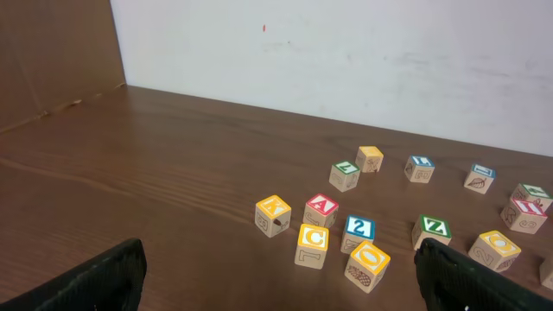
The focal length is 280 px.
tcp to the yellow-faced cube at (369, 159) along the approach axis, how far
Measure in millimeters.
316
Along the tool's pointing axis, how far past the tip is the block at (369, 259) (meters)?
0.12
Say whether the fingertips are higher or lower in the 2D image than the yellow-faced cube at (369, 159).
lower
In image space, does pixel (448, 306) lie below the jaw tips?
yes
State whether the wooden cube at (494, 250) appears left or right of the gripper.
right
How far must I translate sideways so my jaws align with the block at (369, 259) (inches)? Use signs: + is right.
3
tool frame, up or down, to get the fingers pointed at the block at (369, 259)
down
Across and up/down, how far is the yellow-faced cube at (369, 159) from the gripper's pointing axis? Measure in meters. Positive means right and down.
[0.14, 0.12]
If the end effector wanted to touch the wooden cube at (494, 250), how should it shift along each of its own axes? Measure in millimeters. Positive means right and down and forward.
[224, 143, 145]
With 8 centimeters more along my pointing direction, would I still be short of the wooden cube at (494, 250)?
yes
